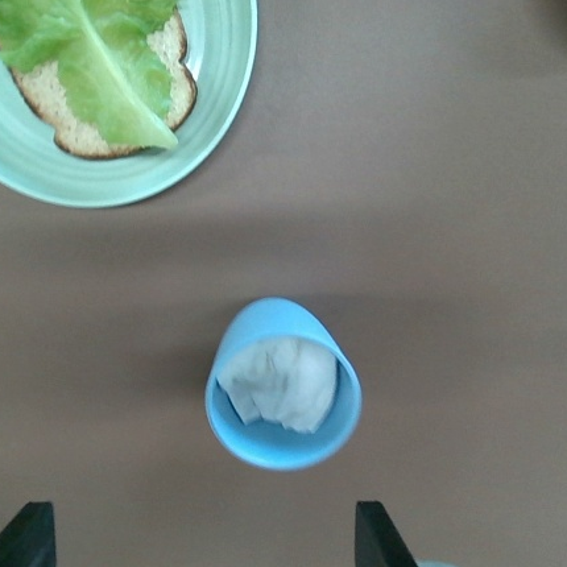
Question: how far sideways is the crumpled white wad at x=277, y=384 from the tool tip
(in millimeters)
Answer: The horizontal offset in the image from the tool tip to the crumpled white wad at x=277, y=384 is 32 mm to the right.

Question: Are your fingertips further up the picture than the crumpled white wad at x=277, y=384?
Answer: No.

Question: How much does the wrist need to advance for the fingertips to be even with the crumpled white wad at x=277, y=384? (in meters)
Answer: The axial distance from the jaws to the crumpled white wad at x=277, y=384 is 0.133 m.

